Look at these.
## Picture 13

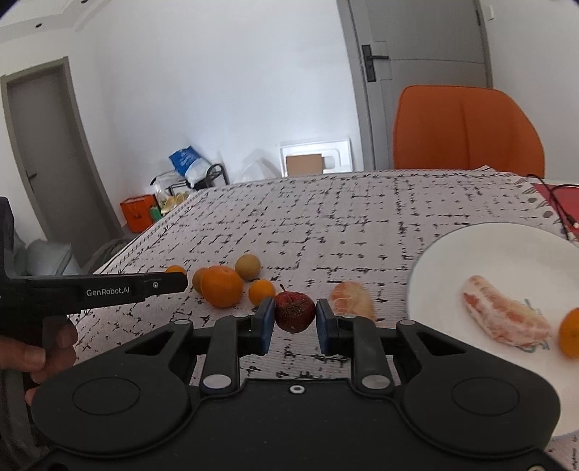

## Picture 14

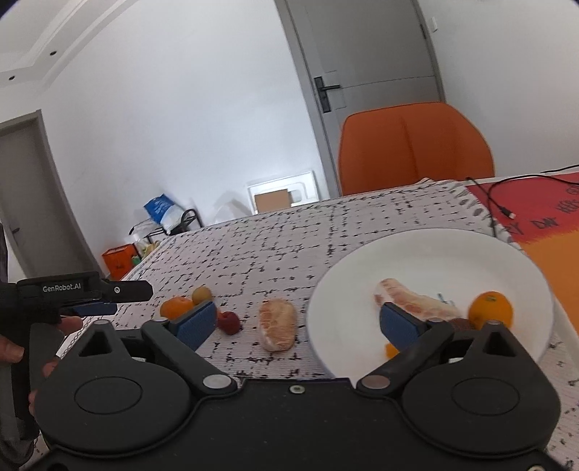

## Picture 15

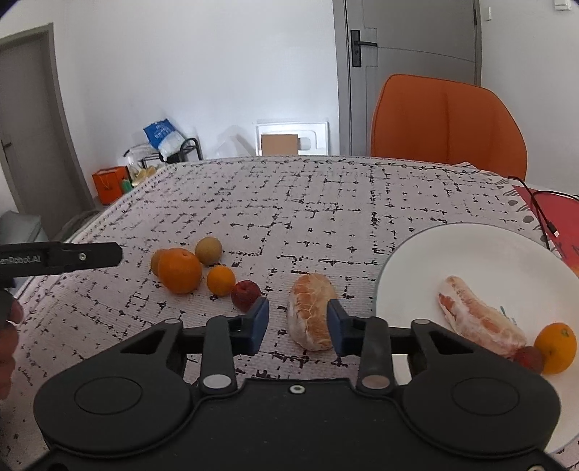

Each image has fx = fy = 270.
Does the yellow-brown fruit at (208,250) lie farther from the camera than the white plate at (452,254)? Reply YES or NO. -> YES
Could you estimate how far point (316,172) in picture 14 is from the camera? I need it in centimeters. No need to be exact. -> 173cm
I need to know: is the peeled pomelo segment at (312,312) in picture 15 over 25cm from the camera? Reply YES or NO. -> NO
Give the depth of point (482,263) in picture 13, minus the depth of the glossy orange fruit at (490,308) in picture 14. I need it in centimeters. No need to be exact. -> 5cm
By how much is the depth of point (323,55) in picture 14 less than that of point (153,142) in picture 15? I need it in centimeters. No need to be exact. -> 23cm
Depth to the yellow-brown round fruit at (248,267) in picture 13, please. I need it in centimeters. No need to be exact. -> 27cm
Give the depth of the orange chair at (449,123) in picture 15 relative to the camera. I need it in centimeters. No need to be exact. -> 61cm
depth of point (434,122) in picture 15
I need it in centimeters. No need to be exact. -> 61cm
